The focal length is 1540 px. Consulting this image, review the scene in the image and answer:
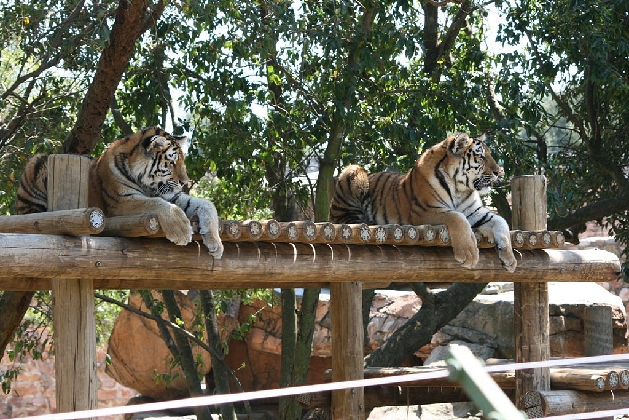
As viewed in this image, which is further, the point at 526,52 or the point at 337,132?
the point at 526,52

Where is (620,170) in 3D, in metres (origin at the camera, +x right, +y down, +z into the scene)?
(3.40, -0.44, 17.05)

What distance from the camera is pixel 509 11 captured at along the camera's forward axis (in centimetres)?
1550

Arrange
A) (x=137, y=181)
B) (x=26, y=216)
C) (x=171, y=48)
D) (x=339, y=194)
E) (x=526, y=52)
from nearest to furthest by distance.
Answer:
(x=26, y=216), (x=137, y=181), (x=339, y=194), (x=171, y=48), (x=526, y=52)

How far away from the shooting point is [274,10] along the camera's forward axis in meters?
11.3

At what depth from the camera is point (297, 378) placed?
1474 centimetres

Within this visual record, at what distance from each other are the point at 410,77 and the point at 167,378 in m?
4.15

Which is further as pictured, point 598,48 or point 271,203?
point 271,203

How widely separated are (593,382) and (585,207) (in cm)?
527

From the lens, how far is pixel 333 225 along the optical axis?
9.20 metres

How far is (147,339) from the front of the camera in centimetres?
2306

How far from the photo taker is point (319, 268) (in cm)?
952

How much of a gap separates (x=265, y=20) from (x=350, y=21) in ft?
2.77

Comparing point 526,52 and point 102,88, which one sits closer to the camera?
point 102,88

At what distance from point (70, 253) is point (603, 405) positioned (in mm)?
5069

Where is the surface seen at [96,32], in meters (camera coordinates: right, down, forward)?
(-1.64, -1.34, 11.61)

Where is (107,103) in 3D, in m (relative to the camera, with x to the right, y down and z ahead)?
(-1.48, -0.76, 10.99)

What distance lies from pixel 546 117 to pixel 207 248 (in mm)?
7522

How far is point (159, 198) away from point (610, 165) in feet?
31.1

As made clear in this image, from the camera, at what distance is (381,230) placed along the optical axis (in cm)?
971

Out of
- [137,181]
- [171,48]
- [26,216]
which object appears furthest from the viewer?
[171,48]

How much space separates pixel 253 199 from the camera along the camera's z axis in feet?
53.1

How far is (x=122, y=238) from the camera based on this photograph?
802 centimetres
